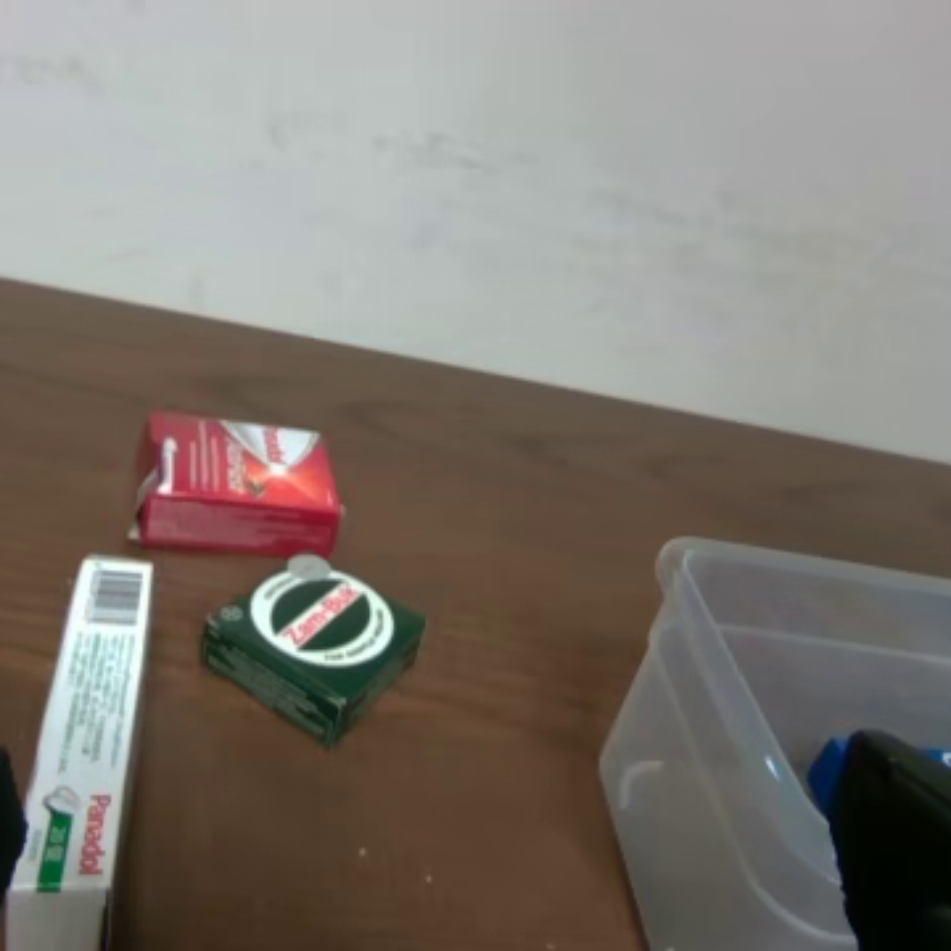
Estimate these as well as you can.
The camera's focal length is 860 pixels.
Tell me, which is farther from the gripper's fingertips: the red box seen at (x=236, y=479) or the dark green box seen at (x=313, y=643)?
The red box
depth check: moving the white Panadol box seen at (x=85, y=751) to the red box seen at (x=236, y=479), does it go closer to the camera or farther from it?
Farther
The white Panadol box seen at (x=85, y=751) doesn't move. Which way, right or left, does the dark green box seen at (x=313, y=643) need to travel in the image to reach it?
Left
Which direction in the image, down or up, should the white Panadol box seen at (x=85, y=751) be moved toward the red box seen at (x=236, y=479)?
Up
